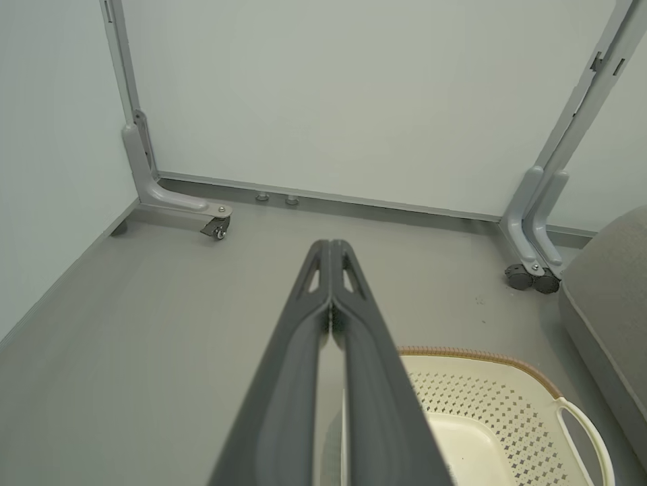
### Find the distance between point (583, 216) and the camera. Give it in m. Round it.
0.88m

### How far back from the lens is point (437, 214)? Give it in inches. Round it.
39in

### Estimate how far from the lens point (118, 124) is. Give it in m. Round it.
0.62m

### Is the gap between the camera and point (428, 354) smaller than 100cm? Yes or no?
yes

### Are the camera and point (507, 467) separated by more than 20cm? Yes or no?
yes

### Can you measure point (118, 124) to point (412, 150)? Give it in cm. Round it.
63cm

